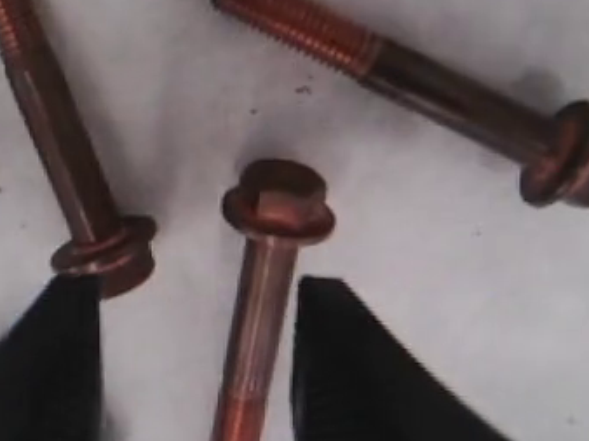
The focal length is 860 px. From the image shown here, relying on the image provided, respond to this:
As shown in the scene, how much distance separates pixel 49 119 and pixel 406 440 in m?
0.100

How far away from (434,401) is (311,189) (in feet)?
0.254

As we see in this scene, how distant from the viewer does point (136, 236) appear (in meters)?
0.165

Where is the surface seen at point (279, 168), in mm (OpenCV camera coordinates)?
(-3, -10, 167)

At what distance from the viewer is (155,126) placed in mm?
171

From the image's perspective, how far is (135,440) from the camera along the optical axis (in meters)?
0.194

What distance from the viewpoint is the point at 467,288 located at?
18.8 cm

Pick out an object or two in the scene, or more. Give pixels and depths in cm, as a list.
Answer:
- bolt (264, 305): 17.3 cm

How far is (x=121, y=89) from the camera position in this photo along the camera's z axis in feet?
0.550

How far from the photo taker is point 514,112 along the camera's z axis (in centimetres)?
16.3

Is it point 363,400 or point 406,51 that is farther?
point 406,51

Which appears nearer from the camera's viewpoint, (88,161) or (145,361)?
(88,161)

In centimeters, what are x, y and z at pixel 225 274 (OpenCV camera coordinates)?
(-1.4, 1.1, 18.3)

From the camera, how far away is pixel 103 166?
6.78 inches

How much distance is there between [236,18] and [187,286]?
6.0 cm

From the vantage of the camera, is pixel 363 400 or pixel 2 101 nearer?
pixel 363 400

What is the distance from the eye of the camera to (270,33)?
0.153 metres

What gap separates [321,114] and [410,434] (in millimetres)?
98
